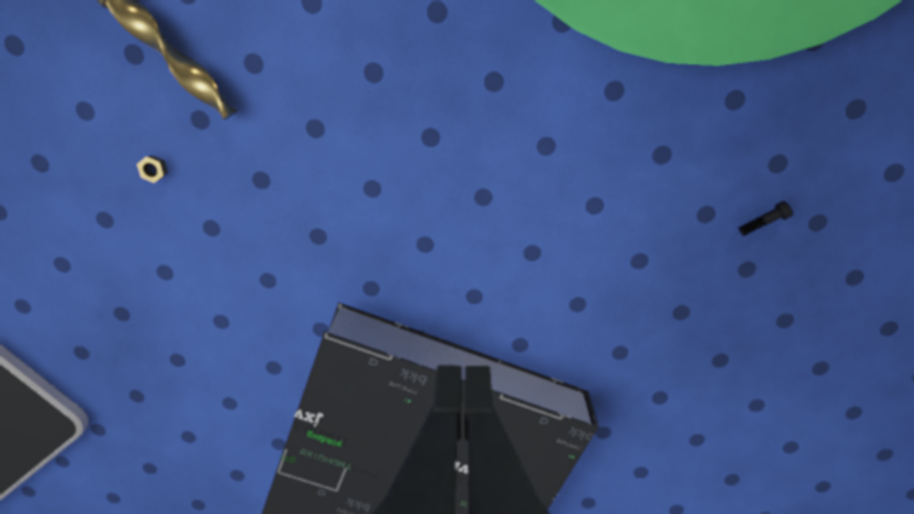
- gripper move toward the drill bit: 0.112 meters to the left, 0.053 meters up, 0.128 meters forward
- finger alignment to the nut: 0.137 meters to the left, 0.006 meters up
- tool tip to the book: 0.141 meters
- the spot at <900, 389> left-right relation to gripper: right
